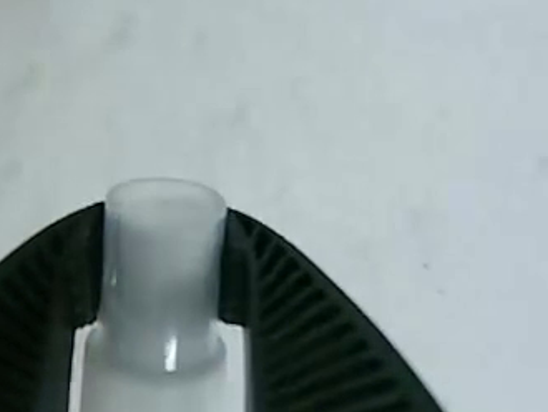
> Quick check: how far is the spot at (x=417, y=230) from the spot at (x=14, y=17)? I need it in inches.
The segment joining the spot at (x=417, y=230) and the spot at (x=14, y=17) has a length of 5.5 inches.
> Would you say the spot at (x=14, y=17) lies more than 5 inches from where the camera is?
Yes
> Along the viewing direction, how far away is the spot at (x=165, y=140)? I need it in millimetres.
The distance between the lens and the spot at (x=165, y=140) is 218 millimetres.
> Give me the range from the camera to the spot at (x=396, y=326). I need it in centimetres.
The camera sees the spot at (x=396, y=326) at a depth of 25.9 centimetres.
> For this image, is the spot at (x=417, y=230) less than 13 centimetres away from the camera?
No
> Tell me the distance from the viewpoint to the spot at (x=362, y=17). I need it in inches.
The spot at (x=362, y=17) sits 8.7 inches from the camera.
